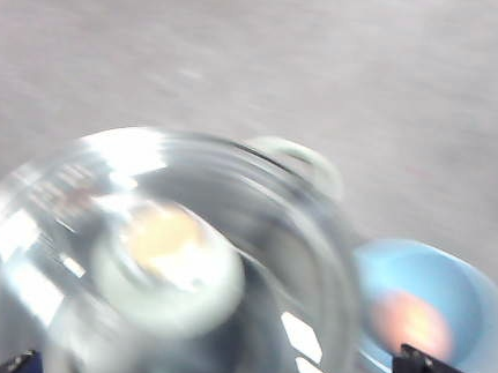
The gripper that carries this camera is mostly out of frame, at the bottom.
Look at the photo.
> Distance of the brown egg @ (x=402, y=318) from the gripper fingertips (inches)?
12.9 inches
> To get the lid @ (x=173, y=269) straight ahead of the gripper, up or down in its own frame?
down
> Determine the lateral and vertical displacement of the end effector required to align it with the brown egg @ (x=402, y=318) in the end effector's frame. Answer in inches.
right: 5.8 inches / down: 4.8 inches
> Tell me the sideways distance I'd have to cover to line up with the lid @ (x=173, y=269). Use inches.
left: 0.9 inches
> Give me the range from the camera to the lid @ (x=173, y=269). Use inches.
9.9 inches
